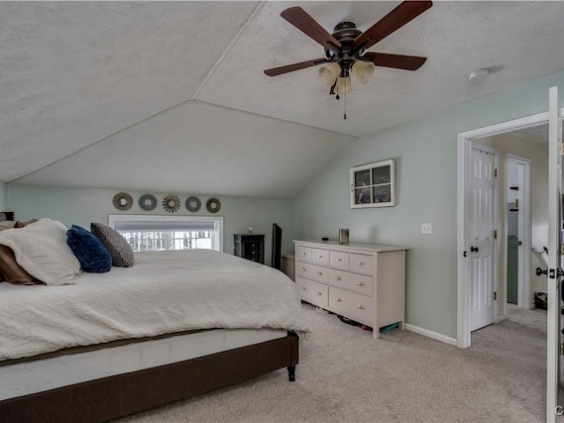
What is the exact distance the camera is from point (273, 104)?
288 centimetres

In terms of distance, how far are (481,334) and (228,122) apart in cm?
356

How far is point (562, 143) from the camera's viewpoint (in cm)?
206

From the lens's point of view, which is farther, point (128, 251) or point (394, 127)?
point (394, 127)

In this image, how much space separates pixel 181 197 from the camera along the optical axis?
4.48 meters

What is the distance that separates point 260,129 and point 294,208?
7.26 ft

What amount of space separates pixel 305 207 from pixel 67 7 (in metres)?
4.15

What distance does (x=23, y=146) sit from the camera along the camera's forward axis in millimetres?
2540

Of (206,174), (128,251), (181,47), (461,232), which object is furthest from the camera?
(206,174)

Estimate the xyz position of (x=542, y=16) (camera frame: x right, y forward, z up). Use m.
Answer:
(1.45, 1.65, 1.09)

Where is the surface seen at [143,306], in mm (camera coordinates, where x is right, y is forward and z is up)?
(-806, 1677, -552)

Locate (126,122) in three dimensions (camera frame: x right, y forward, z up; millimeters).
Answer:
(-1537, 2847, 880)

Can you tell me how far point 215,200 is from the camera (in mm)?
4741

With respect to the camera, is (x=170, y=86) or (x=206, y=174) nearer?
(x=170, y=86)

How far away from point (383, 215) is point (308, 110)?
158 centimetres

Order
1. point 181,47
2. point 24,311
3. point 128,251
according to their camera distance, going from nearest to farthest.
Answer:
point 24,311 < point 181,47 < point 128,251

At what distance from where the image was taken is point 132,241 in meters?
4.23

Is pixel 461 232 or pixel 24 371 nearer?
pixel 24 371

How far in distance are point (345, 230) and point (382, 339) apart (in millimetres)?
1355

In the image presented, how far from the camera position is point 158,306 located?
5.64ft

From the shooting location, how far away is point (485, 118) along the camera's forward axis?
2706 millimetres

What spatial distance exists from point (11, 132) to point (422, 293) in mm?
4009

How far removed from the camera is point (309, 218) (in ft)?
16.4
